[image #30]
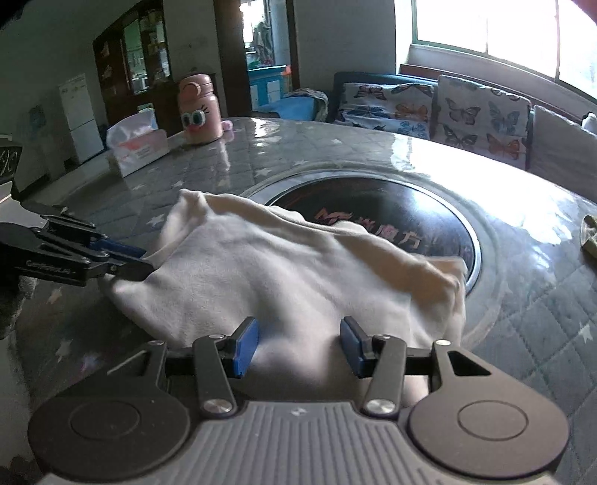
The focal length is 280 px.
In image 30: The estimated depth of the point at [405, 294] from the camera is 165 millimeters.
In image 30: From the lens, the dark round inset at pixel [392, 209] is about 301 millimeters away.
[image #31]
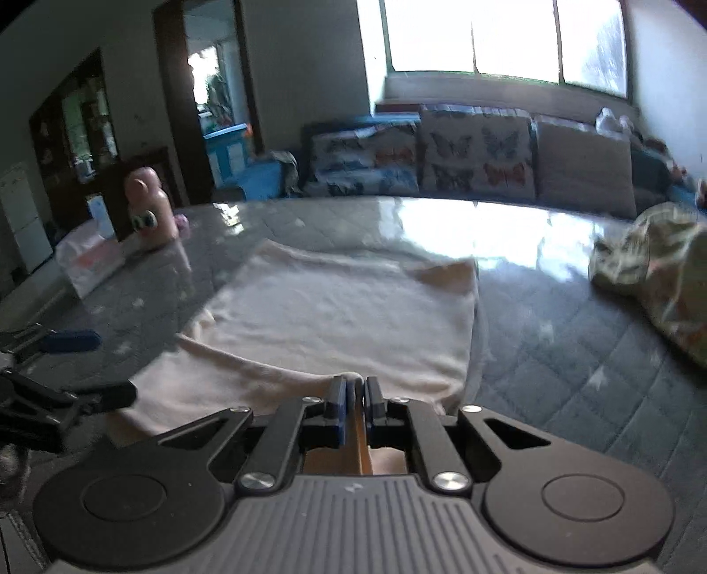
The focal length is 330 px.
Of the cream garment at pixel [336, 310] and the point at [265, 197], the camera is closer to the cream garment at pixel [336, 310].
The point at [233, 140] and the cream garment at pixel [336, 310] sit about 3626 millimeters from each other.
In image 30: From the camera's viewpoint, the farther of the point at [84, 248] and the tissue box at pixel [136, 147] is the tissue box at pixel [136, 147].
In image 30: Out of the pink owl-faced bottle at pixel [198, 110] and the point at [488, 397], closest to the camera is the point at [488, 397].
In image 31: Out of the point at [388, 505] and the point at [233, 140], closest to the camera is the point at [388, 505].
